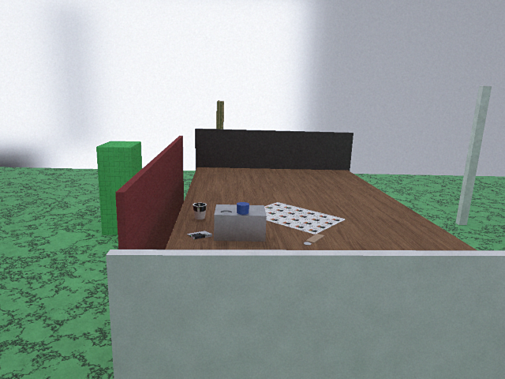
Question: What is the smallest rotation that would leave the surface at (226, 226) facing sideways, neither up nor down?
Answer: 0 deg

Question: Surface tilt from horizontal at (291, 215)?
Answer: 0 deg

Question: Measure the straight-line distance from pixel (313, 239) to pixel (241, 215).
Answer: 229 millimeters

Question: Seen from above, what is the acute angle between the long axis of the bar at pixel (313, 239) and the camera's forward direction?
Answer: 34 deg

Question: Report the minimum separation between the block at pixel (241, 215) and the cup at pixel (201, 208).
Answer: 92 millimeters

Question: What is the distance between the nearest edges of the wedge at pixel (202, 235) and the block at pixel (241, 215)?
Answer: 8 millimeters

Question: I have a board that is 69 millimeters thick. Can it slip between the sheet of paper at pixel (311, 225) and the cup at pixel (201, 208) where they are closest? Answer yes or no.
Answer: yes

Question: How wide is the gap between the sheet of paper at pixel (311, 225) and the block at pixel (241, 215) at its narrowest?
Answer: 76 millimeters

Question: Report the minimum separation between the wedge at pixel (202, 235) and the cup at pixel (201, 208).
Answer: 110 millimeters

